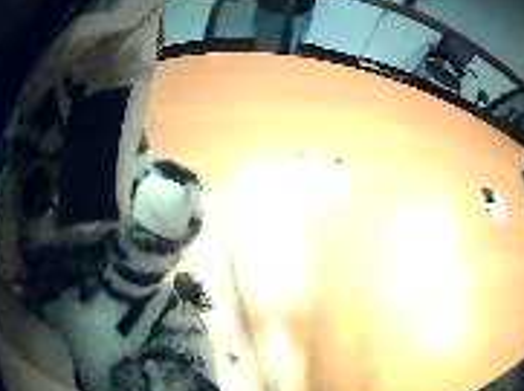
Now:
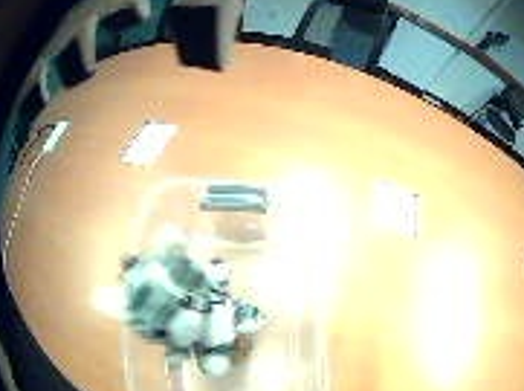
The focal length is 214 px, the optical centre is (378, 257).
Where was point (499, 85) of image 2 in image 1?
[434, 36]
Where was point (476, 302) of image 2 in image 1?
[427, 255]
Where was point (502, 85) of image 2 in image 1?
[437, 36]
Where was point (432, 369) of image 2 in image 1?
[390, 332]
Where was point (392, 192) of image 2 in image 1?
[313, 165]
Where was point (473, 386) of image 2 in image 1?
[442, 342]
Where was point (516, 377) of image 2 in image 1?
[493, 324]
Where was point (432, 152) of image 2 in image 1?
[356, 114]
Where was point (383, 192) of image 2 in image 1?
[304, 167]
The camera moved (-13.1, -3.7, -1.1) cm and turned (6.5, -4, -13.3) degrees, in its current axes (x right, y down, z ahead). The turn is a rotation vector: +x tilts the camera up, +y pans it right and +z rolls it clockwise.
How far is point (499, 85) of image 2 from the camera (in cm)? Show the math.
In image 1: (434, 36)
Lens distortion: too large to triangulate
Depth by eye: about 184.6 cm
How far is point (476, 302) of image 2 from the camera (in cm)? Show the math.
In image 1: (427, 255)
Lens distortion: too large to triangulate
Depth by eye: about 65.1 cm
